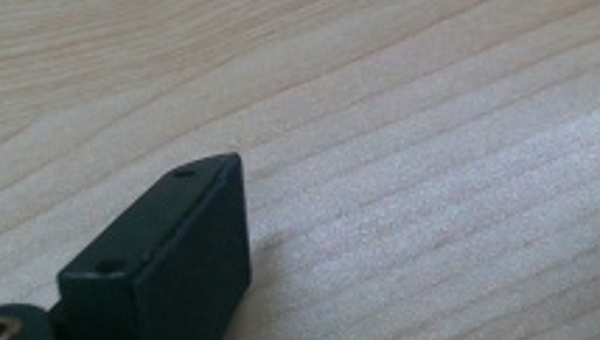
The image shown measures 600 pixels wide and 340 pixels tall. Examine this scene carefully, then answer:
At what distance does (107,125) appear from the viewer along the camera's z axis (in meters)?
0.128

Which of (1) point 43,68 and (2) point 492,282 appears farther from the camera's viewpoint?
(1) point 43,68

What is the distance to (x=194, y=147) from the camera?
12.3 cm

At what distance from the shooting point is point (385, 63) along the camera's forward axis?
0.412 feet

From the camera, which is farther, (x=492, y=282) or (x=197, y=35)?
(x=197, y=35)

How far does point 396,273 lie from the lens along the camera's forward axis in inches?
4.13

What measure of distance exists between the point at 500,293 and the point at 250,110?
0.197 feet

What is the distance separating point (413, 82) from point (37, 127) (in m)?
0.075

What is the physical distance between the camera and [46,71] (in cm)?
13.7

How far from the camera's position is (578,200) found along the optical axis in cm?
10.5

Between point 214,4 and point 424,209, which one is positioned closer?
point 424,209

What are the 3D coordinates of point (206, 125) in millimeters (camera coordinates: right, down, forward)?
(-18, -9, 125)

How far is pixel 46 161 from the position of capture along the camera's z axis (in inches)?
4.98

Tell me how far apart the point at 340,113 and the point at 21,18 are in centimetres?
7.6

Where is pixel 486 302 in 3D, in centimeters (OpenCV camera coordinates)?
(3.2, 2.2, 10.0)

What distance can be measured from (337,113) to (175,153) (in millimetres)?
32

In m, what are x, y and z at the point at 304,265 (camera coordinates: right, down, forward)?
(0.001, 0.017, 0.109)

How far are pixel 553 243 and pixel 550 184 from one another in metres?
0.012

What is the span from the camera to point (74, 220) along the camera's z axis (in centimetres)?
11.9

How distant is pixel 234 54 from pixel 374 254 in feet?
0.176

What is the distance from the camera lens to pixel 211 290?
0.080 m
